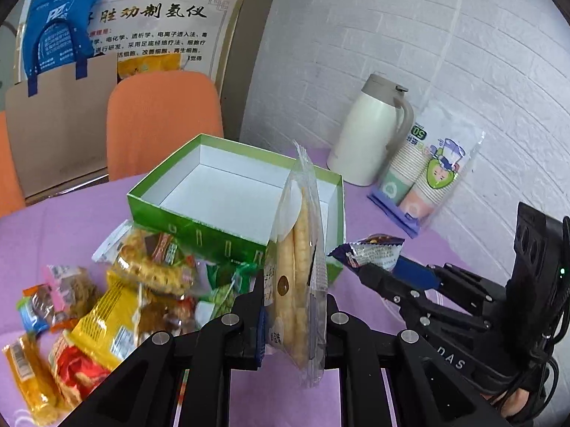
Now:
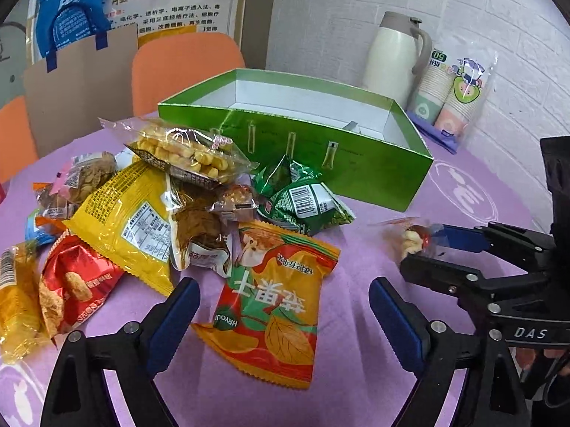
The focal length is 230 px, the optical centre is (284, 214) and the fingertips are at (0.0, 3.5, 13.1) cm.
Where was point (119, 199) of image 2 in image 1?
[104, 324]
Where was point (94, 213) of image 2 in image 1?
[88, 333]
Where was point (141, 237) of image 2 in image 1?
[124, 352]
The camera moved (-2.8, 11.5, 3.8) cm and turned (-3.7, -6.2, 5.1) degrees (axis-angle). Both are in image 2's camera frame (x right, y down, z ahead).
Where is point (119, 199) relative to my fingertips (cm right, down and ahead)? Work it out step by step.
In image 1: (104, 324)
Lens distortion: too large to triangulate
Depth by eye ≈ 12.2 cm
Right of the camera ≈ -10.7 cm
Down from the camera ≈ -1.0 cm
Offset = (right, down, depth) − fingertips = (-10.7, -1.0, 12.2) − (0.0, 3.5, 13.1) = (-10.7, -4.5, -0.9) cm
Between the fingers? no
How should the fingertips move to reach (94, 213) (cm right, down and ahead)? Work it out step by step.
In image 1: (88, 333)
Lens distortion: too large to triangulate
Depth by eye ≈ 11.3 cm
Right of the camera ≈ -12.5 cm
Down from the camera ≈ 0.0 cm
Offset = (right, down, depth) − fingertips = (-12.5, 0.0, 11.3) − (0.0, 3.5, 13.1) = (-12.5, -3.5, -1.8) cm
Between the fingers? no
